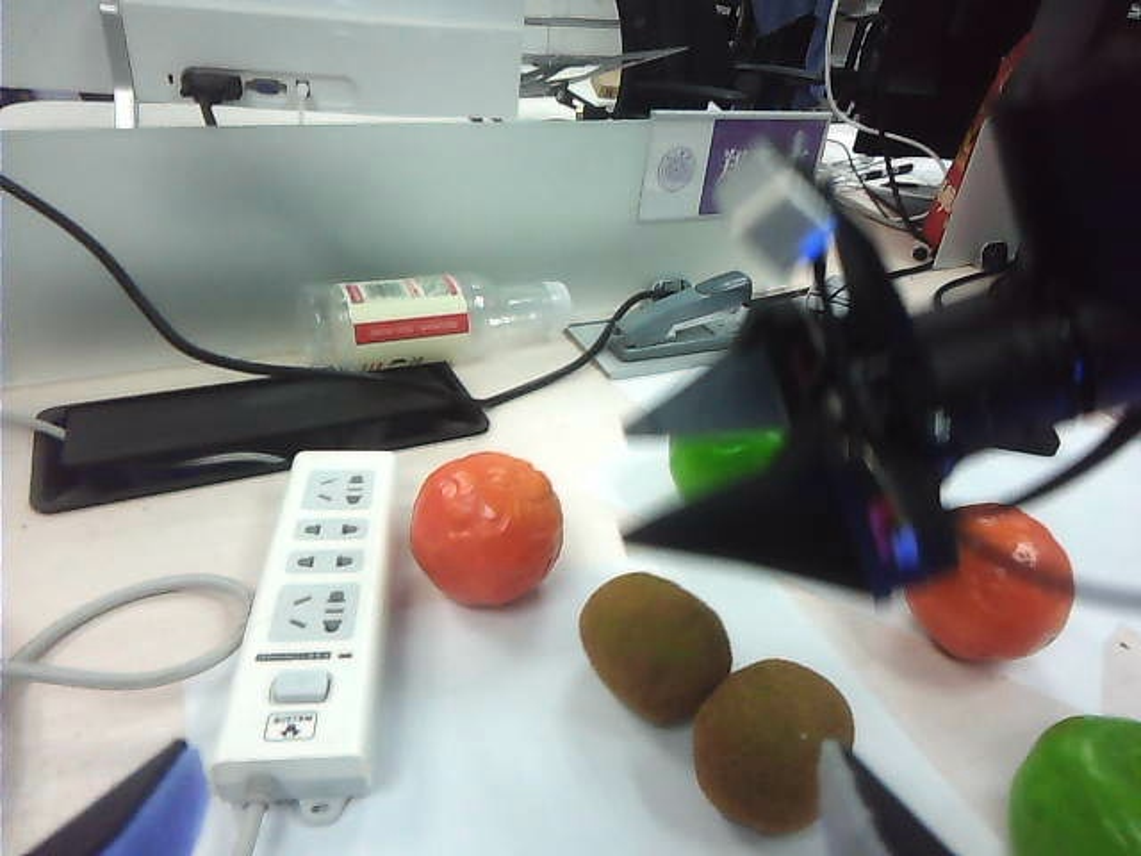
**Suppose the camera faces due south. Is the plastic bottle at [369, 325] on the east or west side of the stapler?
a) east
b) west**
a)

**Which edge of the image, right or left, should be trimmed inward to remove the white power strip while keeping the stapler?
a) left
b) right**
a)

**Which half of the photo, left or right, would you crop off to get rid of the plastic bottle at [369, 325]?
a) left
b) right**
a)

